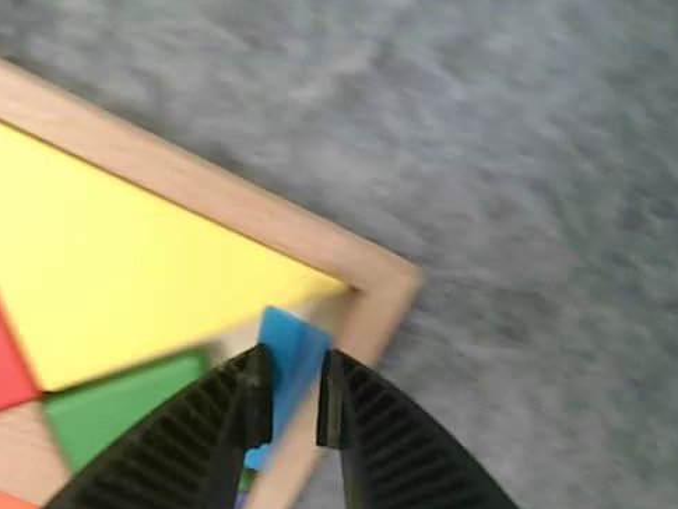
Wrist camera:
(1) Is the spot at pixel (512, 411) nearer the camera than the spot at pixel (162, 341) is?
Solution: no
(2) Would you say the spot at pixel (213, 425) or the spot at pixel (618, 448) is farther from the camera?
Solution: the spot at pixel (618, 448)
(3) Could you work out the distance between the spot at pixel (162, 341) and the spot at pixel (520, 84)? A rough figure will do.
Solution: about 10 centimetres
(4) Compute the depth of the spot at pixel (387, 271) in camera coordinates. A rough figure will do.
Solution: about 14 centimetres
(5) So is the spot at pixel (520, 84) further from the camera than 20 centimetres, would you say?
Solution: no
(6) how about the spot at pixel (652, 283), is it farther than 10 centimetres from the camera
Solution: yes
